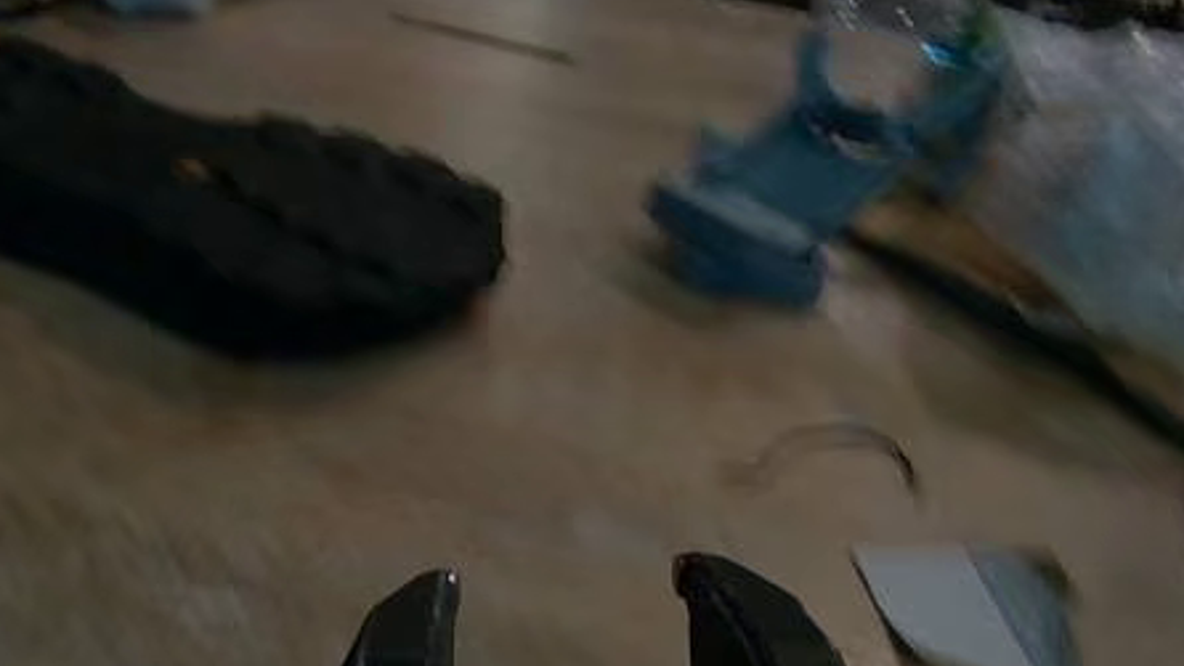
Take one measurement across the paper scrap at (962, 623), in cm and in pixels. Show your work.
Physical size ≈ 3.5 cm
Edges: (885, 618), (1070, 632)
Size in pixels = √((1070 - 885)² + (632 - 618)²) = 186 px
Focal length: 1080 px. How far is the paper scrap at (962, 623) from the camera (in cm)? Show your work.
Distance = focal length · physical size / size in pixels = 1080 · 3.5 / 186 = 20.3 cm
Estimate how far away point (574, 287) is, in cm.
28.9
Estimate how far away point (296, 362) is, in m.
0.243
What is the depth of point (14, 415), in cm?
21.5
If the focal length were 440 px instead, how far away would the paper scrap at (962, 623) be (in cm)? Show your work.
Distance = focal length · physical size / size in pixels = 440 · 3.5 / 186 = 8.3 cm
